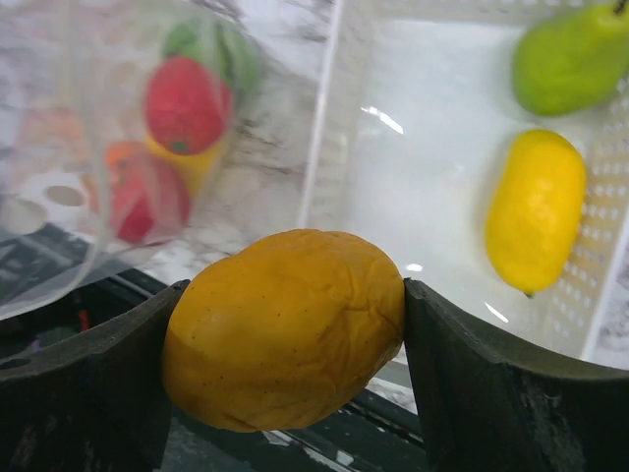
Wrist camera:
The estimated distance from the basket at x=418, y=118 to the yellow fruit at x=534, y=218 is 12.9 centimeters.
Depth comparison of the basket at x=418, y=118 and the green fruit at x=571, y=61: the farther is the basket.
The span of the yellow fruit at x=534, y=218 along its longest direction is 11.2 centimeters.
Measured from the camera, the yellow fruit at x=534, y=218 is 26.8 centimeters away.
